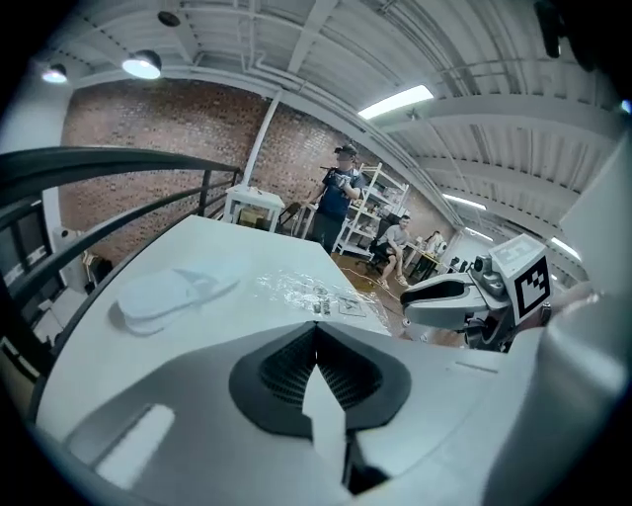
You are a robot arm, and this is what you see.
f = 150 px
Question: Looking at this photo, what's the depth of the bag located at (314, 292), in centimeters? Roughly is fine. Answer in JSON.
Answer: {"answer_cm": 39}

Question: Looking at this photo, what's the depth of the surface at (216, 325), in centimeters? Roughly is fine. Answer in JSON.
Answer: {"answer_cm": 20}

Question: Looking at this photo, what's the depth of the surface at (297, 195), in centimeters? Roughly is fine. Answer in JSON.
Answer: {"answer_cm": 297}

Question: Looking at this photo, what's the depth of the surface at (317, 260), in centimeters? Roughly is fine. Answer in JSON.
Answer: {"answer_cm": 58}

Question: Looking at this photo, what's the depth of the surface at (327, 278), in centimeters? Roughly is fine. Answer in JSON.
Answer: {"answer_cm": 48}

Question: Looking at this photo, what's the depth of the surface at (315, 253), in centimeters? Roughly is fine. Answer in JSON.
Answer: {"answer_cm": 63}

